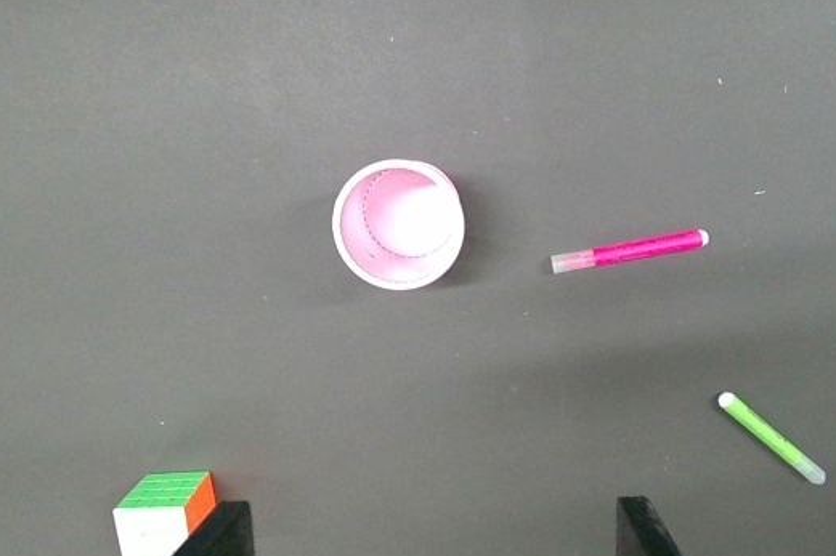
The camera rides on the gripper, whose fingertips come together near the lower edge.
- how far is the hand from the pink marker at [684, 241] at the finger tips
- 42.3 cm.
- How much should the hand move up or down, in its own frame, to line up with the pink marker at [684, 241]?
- 8.4 cm up.
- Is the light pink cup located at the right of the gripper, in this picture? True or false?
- False.
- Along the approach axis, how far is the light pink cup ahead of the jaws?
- 36.6 cm.
